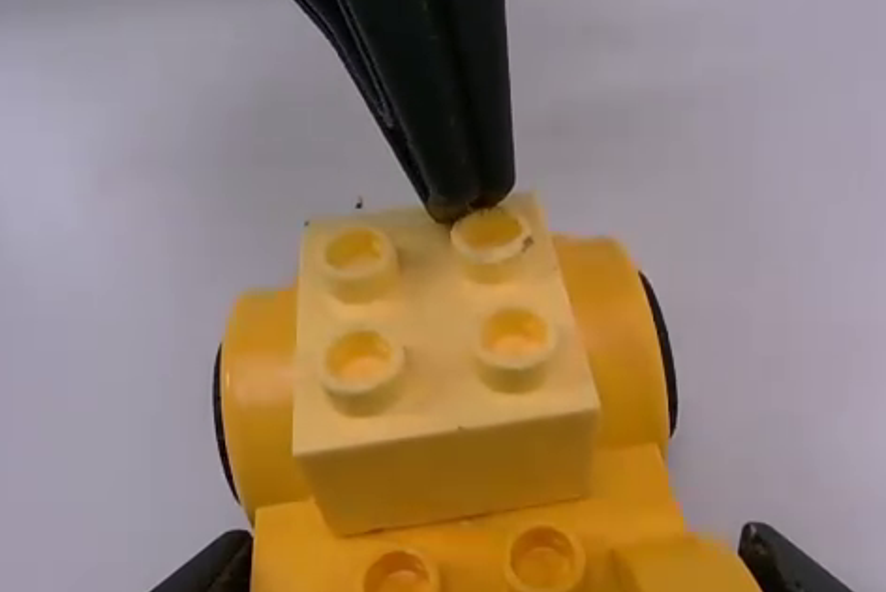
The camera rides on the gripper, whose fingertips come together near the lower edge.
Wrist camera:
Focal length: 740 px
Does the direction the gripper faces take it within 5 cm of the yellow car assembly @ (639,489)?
Yes
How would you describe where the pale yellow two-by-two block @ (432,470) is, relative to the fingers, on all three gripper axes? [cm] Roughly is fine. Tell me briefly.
Move 1 cm left, 2 cm up and 1 cm back.
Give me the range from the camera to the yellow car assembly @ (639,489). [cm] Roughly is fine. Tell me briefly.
About 9 cm.
